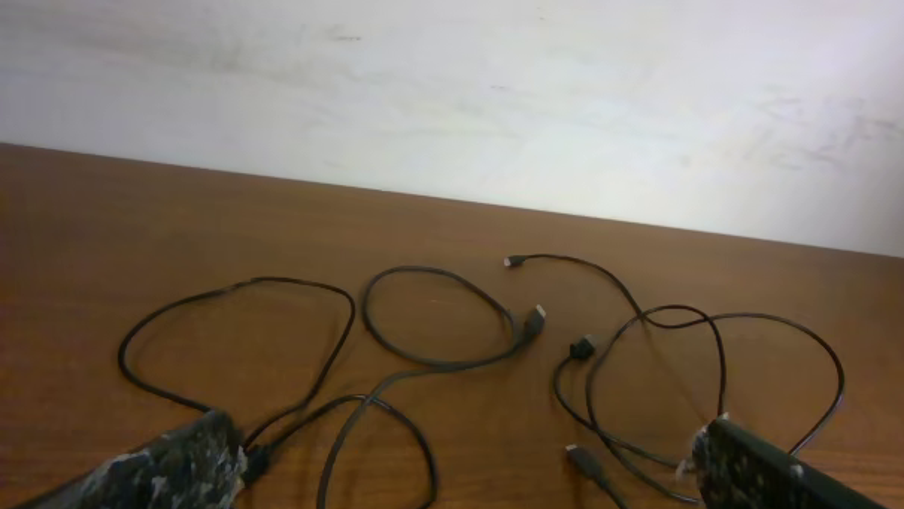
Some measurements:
required lateral move for the small plug located at x=582, y=350: right
the small plug located at x=582, y=350 forward distance from tips along the tool axis: 26.1 centimetres
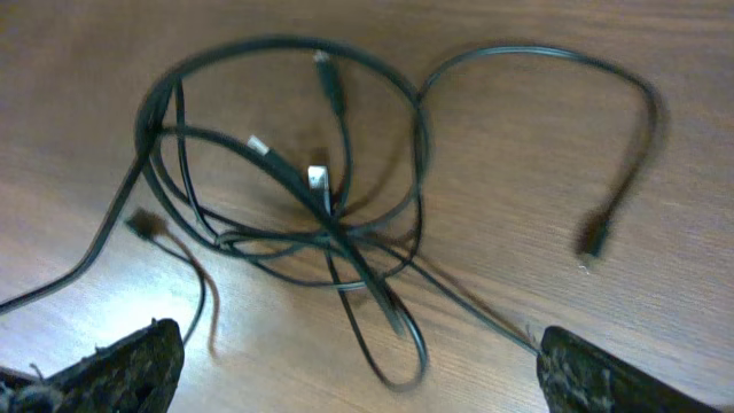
required lateral move for the small plug located at x=594, y=231: right
the small plug located at x=594, y=231 forward distance from tips along the tool axis: 9.7 centimetres
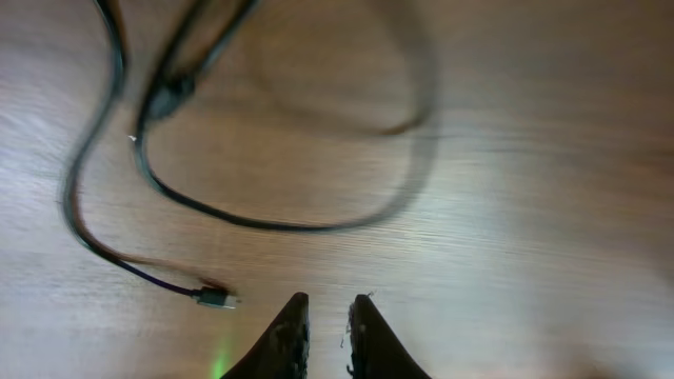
required lateral move for the small plug located at x=214, y=298: left
the small plug located at x=214, y=298 forward distance from tips along the tool axis: 9.7 centimetres
